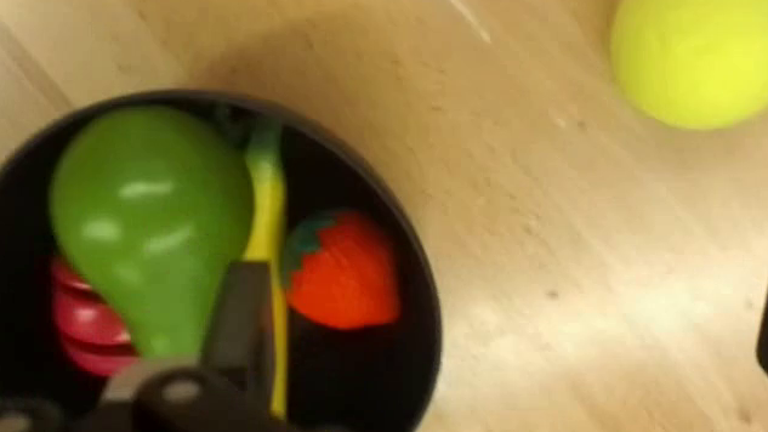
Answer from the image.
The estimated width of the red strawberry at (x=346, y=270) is 3.9 cm.
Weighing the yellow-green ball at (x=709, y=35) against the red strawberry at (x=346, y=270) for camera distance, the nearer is the yellow-green ball.
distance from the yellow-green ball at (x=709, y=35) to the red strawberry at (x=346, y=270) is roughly 14.3 cm
